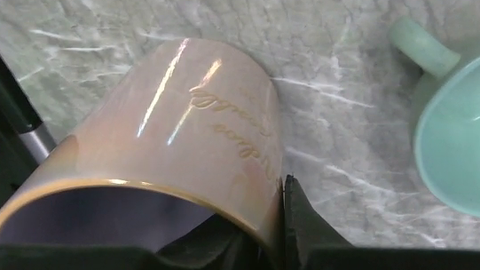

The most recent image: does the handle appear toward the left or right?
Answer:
right
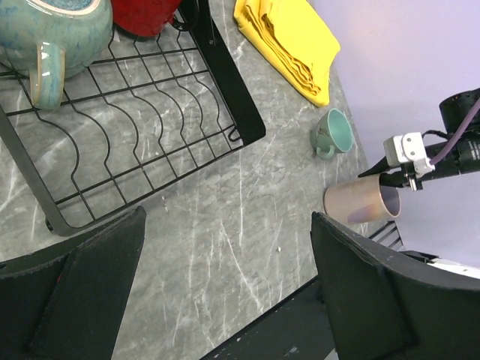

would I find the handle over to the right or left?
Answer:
left
